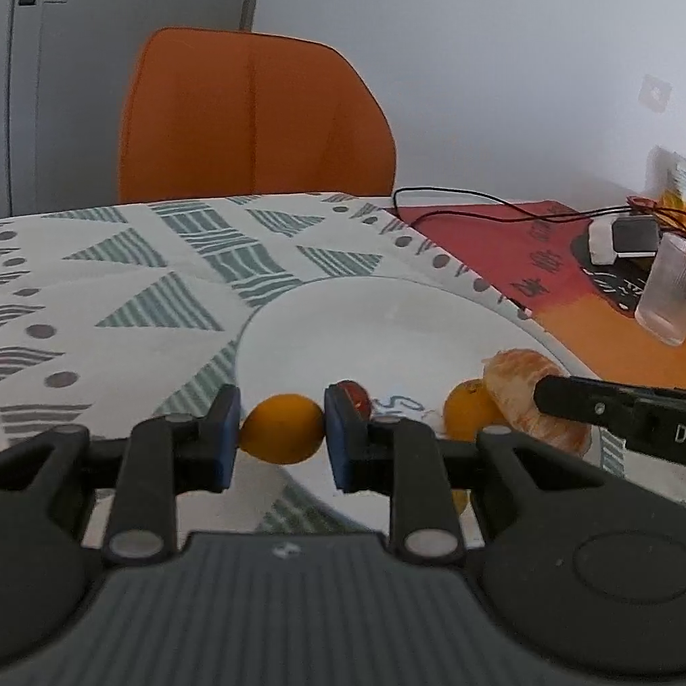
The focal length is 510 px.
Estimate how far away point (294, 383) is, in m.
0.262
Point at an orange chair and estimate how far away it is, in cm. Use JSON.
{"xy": [252, 117], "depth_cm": 76.7}
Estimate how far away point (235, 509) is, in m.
0.205
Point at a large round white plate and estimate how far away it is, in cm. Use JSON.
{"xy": [397, 320], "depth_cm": 32.4}
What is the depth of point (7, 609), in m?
0.042
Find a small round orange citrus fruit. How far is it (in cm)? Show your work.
Position in the image: (281, 429)
Opposite edges: (281, 394), (281, 465)
Span in the image = 465 - 394 = 71 px
Actual span ≈ 2.0 cm
Distance = focal length · actual span / span in the image = 510 · 2.0 / 71 = 14.4 cm
